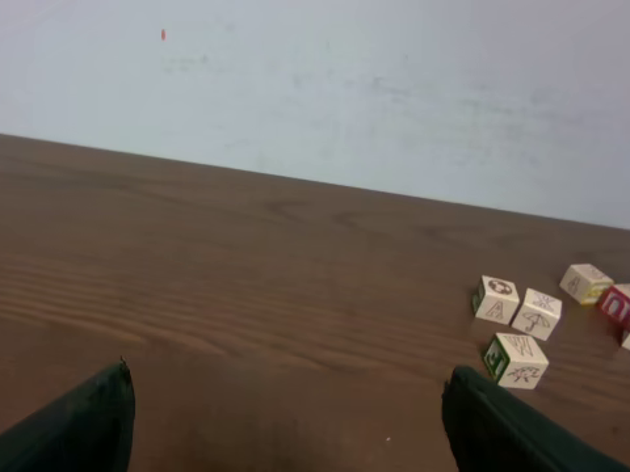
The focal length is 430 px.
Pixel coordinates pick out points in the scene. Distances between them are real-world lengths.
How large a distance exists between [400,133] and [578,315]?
0.298 m

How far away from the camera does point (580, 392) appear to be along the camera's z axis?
34.3cm

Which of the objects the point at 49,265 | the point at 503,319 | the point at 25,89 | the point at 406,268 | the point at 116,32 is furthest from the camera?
the point at 25,89

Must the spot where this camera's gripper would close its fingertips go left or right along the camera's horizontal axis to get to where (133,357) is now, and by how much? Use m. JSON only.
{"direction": "left", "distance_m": 0.123}

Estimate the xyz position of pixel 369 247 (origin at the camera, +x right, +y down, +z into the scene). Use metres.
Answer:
(0.060, 0.013, 0.482)

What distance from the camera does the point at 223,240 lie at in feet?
1.453

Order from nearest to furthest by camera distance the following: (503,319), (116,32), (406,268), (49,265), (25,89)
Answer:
(49,265)
(503,319)
(406,268)
(116,32)
(25,89)

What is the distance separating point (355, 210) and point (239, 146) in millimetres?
184

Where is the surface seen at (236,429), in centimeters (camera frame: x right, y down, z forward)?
(-4.9, 12.1, 26.3)

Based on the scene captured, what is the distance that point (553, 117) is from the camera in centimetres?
56.6

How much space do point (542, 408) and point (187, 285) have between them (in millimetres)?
299

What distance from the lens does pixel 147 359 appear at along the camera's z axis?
296 mm

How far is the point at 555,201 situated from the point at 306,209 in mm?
368

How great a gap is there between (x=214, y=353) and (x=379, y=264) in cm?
21.0

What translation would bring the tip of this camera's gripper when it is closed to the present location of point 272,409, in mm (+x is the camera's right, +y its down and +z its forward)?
(-22, 82, 186)

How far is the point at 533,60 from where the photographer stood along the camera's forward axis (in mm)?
532

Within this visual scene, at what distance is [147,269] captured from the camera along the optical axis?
0.381 meters

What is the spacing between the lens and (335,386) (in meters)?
0.307

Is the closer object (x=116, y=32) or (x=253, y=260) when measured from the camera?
(x=253, y=260)

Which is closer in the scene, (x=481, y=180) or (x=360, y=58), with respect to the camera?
(x=360, y=58)

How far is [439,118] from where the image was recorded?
567 millimetres

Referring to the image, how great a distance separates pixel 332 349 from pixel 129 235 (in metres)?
0.238

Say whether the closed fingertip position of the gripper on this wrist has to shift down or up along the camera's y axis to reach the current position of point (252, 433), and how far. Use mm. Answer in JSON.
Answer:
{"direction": "down", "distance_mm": 90}

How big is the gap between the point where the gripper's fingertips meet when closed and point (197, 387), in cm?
21.4

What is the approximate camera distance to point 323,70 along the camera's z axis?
1.763ft

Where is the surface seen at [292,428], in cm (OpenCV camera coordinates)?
(-1.5, 12.3, 27.1)
